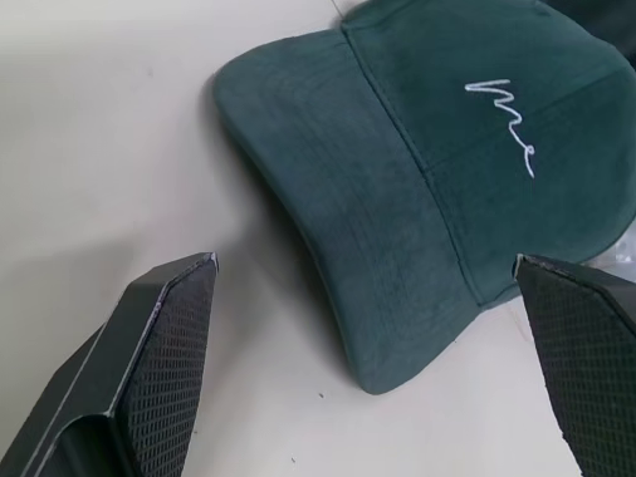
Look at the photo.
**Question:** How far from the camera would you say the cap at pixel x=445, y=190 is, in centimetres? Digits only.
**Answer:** 20.0

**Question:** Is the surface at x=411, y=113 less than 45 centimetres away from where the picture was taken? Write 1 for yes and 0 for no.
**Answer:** 1

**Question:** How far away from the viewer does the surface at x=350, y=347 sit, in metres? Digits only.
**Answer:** 0.161

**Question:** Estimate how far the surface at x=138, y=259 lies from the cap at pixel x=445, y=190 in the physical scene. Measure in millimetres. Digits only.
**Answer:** 123

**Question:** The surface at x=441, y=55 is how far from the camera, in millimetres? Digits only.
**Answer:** 220

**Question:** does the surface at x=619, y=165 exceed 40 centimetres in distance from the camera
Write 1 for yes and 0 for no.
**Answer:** 0

